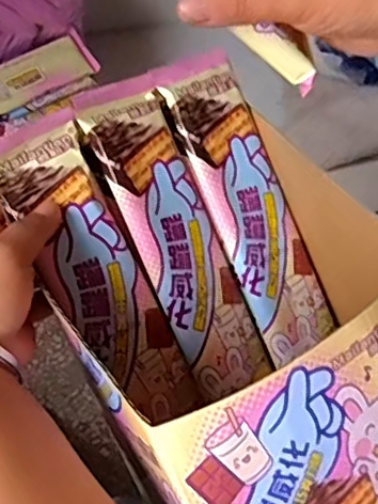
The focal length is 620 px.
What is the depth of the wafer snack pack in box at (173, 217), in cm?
39.9
